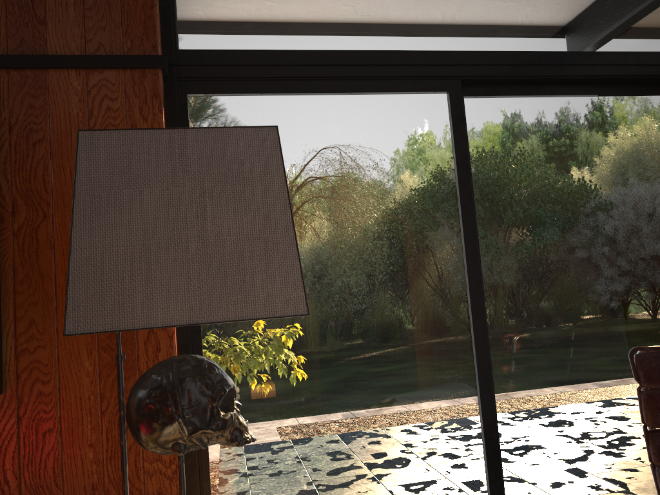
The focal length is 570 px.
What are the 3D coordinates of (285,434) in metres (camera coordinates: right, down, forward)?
(-0.15, 0.64, 1.96)

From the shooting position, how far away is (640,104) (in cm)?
241

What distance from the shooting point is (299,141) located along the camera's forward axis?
2073 mm

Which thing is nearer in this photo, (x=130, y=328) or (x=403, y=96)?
(x=130, y=328)

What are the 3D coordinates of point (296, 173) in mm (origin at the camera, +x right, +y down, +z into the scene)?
(-122, -268, 2059)

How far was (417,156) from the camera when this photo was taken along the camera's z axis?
215cm

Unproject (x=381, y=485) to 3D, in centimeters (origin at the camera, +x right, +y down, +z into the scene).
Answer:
(18, 83, 200)

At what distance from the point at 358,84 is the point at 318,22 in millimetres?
276

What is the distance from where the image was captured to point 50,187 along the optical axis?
182cm

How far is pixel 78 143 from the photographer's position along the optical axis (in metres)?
0.77

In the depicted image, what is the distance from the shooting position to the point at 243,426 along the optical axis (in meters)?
0.88

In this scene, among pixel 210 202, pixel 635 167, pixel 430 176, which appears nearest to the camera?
pixel 210 202

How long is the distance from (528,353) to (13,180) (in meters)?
1.91

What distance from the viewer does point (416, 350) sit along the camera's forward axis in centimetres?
207

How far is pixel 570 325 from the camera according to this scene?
224cm

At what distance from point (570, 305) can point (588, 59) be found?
994 mm

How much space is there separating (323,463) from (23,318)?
108 centimetres

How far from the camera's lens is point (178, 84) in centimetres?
200

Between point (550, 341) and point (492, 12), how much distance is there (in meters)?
1.32

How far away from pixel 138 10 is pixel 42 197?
0.71 meters

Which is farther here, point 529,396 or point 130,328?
point 529,396

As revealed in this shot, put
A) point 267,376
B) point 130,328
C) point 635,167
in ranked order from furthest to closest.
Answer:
point 635,167 → point 267,376 → point 130,328
